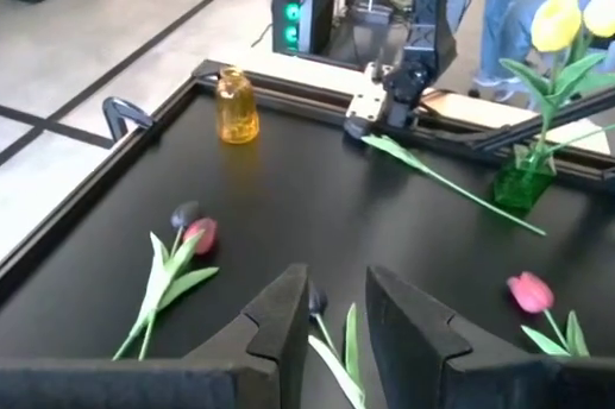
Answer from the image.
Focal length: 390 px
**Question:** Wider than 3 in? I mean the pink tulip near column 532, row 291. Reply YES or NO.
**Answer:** NO

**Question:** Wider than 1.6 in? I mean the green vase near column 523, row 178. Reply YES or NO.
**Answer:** YES

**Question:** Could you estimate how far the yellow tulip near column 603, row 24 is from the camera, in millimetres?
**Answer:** 343 mm

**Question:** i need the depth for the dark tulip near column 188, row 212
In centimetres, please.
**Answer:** 48.1 cm

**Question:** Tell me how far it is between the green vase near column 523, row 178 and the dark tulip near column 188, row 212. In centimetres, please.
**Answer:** 45.0 cm

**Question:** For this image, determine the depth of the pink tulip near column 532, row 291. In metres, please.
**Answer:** 0.438 m

